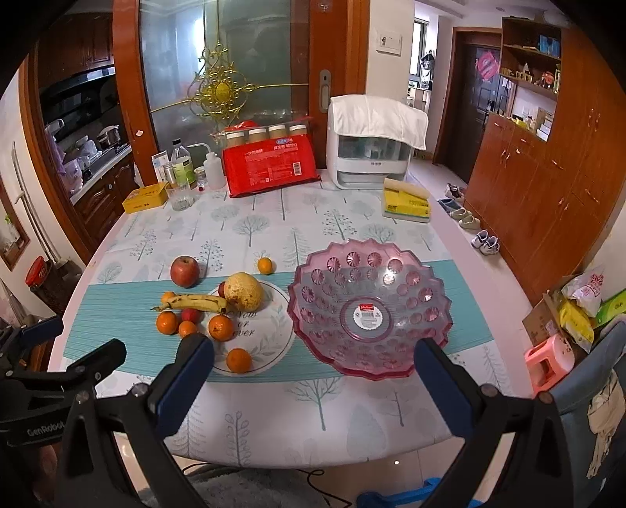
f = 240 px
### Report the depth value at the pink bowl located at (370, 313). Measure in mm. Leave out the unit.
423

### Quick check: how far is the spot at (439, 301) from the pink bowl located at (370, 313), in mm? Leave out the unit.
128

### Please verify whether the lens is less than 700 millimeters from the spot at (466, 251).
Yes.

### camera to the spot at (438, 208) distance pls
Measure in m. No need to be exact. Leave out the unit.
0.68

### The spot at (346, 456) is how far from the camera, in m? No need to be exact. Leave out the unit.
0.26

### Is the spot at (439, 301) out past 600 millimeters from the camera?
No.

